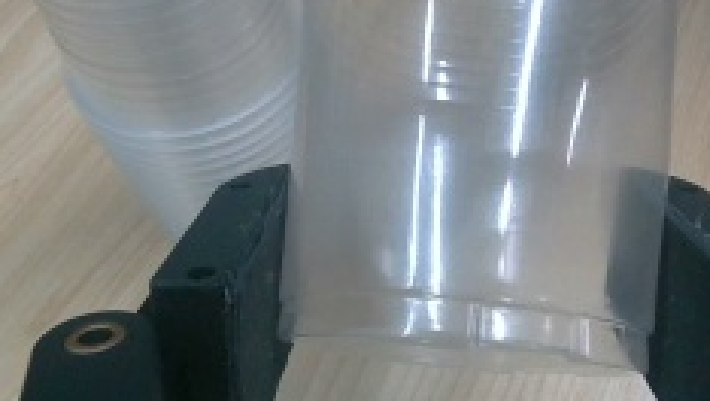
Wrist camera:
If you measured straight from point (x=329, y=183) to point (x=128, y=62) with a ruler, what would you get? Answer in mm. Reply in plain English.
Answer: The real-world distance between point (x=329, y=183) and point (x=128, y=62) is approximately 89 mm.
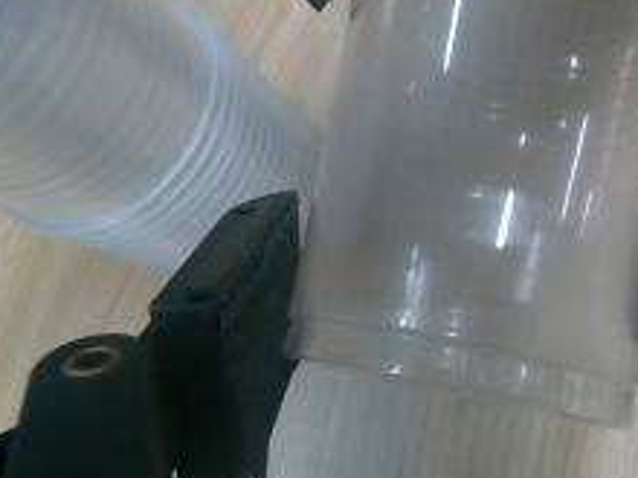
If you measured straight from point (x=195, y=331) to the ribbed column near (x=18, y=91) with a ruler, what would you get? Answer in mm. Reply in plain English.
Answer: The real-world distance between point (x=195, y=331) and the ribbed column near (x=18, y=91) is approximately 73 mm.
